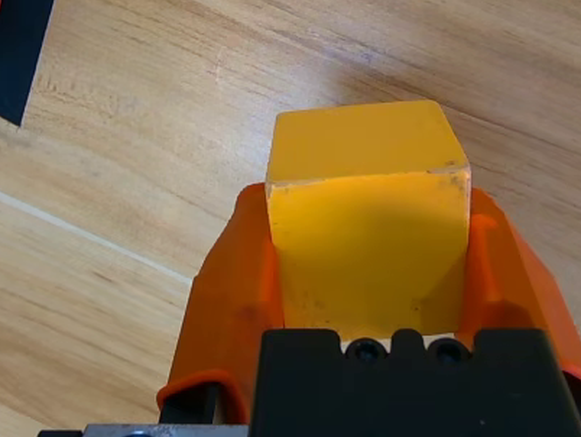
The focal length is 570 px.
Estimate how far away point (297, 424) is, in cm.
6.8
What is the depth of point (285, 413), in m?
0.070
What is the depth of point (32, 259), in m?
0.216
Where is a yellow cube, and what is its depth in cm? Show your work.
Pixel: (369, 180)
Opposite edges: (270, 227), (468, 214)
Apparent size = √((468 − 270)² + (227 − 214)²) = 198 px
Actual size ≈ 4.0 cm
Depth = focal length × actual size ÷ apparent size = 570 × 4.0 ÷ 198 = 11.5 cm
